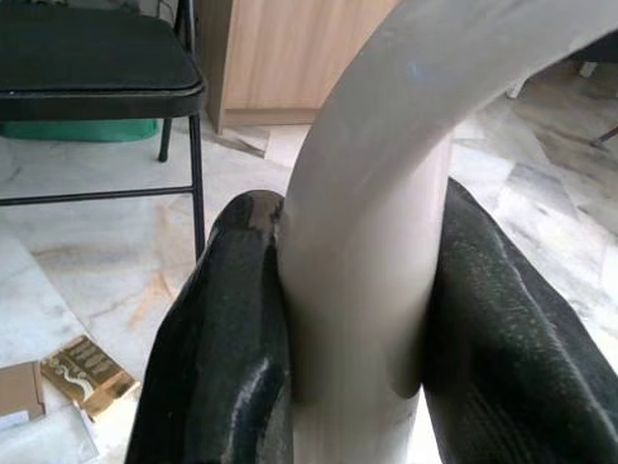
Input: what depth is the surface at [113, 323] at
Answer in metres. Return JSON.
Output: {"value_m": 0.870}
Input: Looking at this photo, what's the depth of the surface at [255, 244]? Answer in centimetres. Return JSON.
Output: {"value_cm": 6.9}
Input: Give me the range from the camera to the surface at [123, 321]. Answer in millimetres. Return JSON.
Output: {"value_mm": 876}
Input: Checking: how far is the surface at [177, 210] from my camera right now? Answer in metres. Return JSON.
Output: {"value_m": 1.109}
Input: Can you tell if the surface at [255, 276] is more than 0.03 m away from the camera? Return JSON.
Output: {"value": true}
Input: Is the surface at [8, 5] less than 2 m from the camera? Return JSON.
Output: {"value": true}
